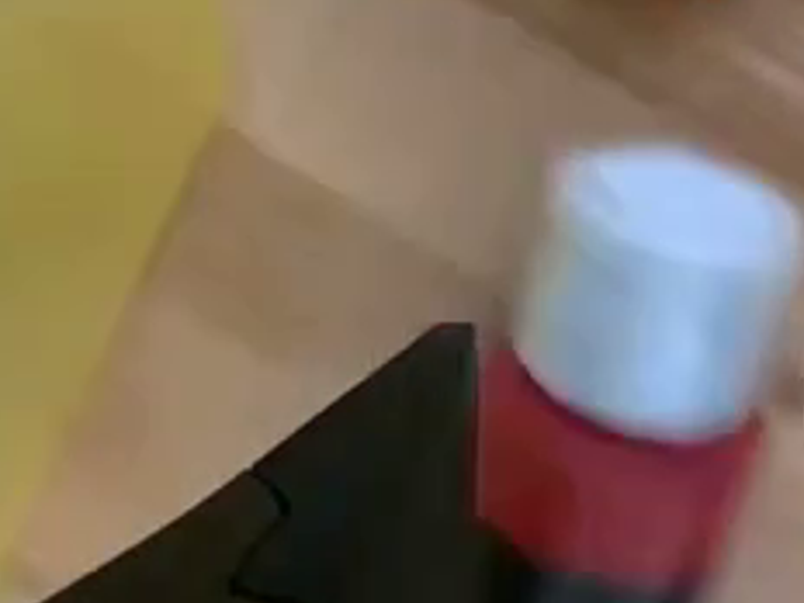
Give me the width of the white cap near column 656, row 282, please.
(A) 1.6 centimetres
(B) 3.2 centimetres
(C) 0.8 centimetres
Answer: (B)
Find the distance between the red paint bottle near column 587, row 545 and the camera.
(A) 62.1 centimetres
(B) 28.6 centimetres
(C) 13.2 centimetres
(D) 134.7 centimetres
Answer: (C)
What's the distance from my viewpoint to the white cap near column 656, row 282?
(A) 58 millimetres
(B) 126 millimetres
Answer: (B)
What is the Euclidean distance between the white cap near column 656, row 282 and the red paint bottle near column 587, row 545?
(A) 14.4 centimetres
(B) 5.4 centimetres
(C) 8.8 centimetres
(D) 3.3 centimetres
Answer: (D)
